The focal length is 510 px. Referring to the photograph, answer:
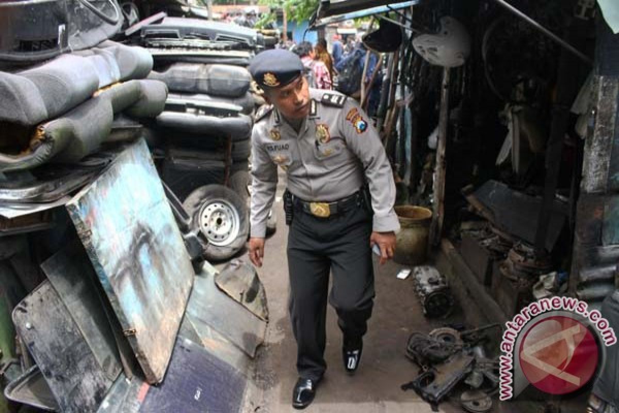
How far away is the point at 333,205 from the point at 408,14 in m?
2.70

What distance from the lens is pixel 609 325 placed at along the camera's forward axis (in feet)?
7.23

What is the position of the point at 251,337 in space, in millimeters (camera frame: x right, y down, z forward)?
(-436, 981, 3832)

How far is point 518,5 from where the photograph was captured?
3.42m

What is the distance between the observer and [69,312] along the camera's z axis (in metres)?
2.61

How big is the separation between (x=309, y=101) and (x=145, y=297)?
4.86ft

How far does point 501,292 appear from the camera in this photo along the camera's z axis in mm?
3729

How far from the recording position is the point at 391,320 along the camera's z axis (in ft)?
14.3

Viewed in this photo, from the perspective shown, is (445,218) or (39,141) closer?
(39,141)

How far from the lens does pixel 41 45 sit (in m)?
3.19

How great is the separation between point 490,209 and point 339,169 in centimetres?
160

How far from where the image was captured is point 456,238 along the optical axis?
516 cm

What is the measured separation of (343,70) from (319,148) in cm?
729

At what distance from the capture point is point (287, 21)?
18.3 metres

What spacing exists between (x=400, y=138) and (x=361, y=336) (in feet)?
12.8

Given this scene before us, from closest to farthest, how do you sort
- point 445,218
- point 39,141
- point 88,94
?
point 39,141
point 88,94
point 445,218

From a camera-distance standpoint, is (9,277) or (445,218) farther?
(445,218)

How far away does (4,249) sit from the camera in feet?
8.41

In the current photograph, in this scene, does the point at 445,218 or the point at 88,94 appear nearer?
the point at 88,94

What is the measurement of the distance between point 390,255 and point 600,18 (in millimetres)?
1605

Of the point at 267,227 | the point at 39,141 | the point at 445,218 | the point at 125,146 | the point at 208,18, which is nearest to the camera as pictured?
the point at 39,141

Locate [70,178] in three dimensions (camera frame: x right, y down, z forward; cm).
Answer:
(-130, -15, 278)

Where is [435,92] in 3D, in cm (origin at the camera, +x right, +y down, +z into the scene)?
(146, -132, 591)
